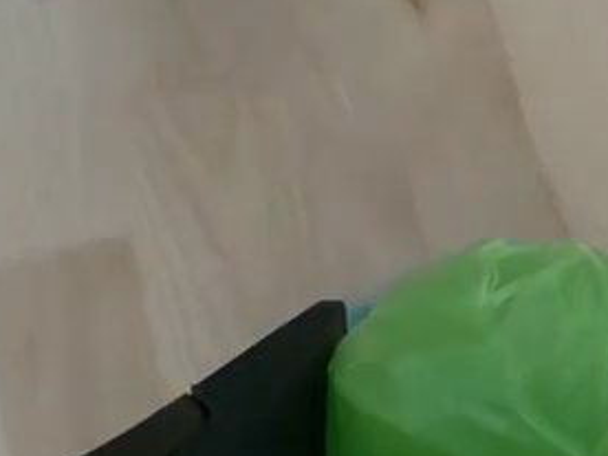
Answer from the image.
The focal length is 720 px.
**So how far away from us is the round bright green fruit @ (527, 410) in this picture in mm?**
66 mm

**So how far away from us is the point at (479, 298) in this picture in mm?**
76 mm

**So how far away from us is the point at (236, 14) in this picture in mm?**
261 mm

